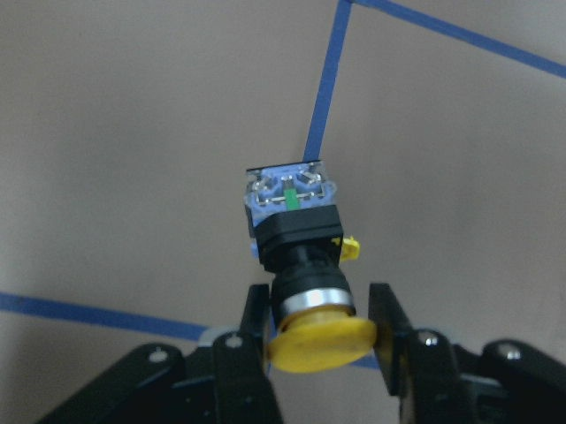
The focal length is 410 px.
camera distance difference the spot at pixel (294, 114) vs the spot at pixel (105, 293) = 0.035 m
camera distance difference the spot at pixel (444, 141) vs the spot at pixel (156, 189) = 0.041 m
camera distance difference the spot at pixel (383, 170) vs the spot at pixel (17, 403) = 0.056 m
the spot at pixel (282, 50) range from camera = 0.266 m
